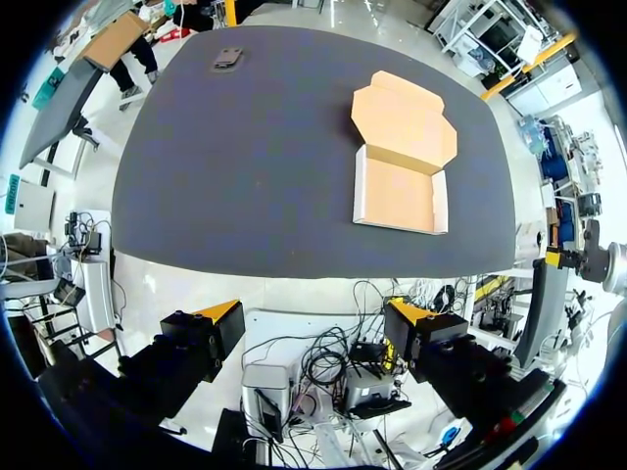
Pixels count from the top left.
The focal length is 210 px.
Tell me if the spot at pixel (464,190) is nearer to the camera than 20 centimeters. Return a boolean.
False
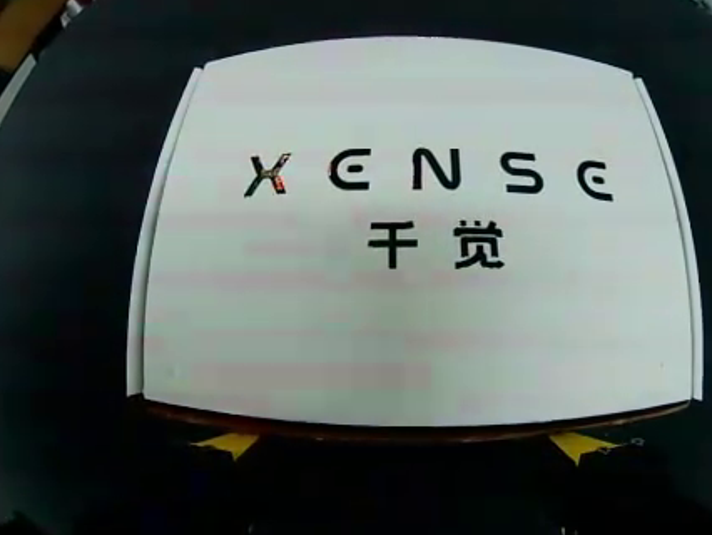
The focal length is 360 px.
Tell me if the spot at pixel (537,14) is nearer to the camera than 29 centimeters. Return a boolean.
True
